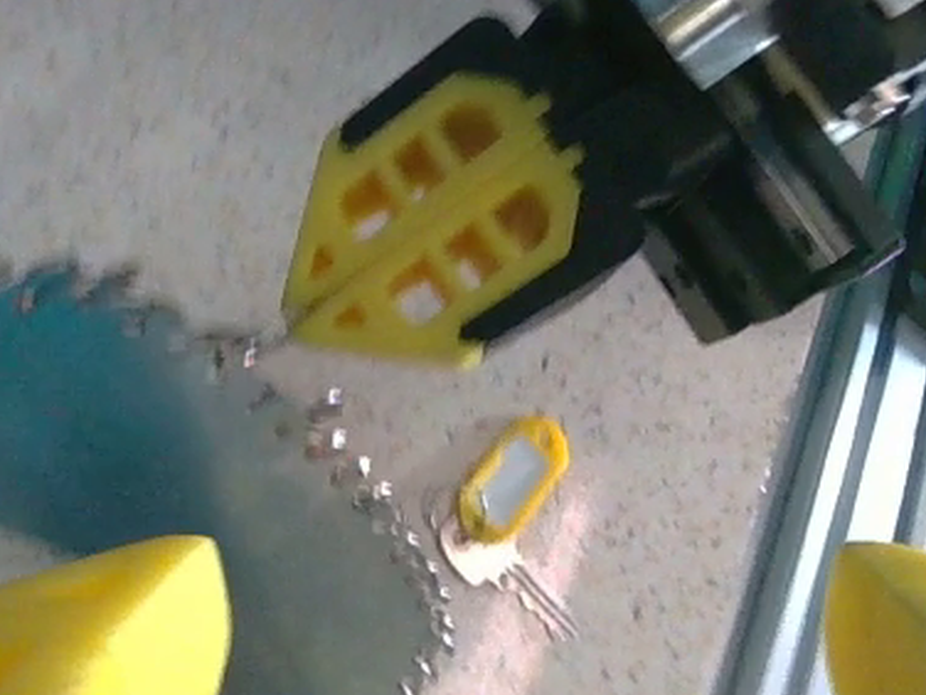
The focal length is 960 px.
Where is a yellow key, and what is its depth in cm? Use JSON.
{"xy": [523, 467], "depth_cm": 30.8}
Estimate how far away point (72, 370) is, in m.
0.173
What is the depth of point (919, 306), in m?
0.424
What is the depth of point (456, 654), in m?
0.277
